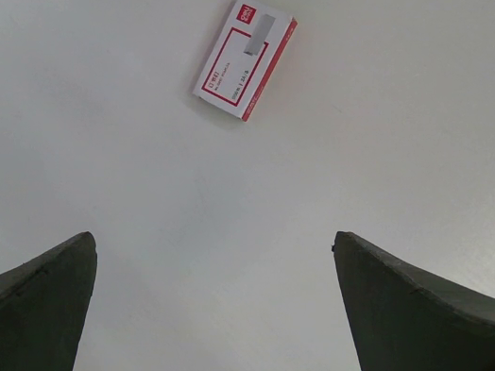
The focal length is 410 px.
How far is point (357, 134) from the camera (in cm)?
24.6
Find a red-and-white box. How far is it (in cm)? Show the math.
Location: (260, 26)
Endpoints: (217, 107), (269, 6)
Apparent span = √((269 - 217)² + (107 - 6)²) = 114 px
Real span ≈ 6.8 cm
Depth = focal length · real span / apparent span = 410 · 6.8 / 114 = 24.5 cm
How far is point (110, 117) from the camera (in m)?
0.292
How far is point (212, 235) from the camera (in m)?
0.276
